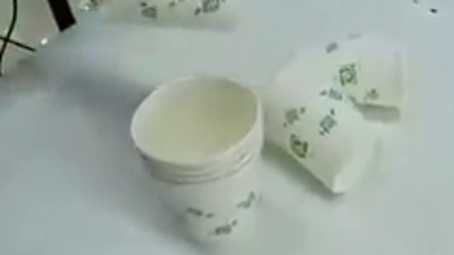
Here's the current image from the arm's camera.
<question>How wide does the hand have to open to take the white paper cup near 317,125?
a. 1.4 centimetres
b. 0.7 centimetres
c. 2.9 centimetres
d. 6.0 centimetres</question>
<answer>d. 6.0 centimetres</answer>
<question>What's the camera's distance to the white paper cup near 317,125?
a. 58.5 centimetres
b. 17.3 centimetres
c. 39.0 centimetres
d. 26.0 centimetres</question>
<answer>d. 26.0 centimetres</answer>
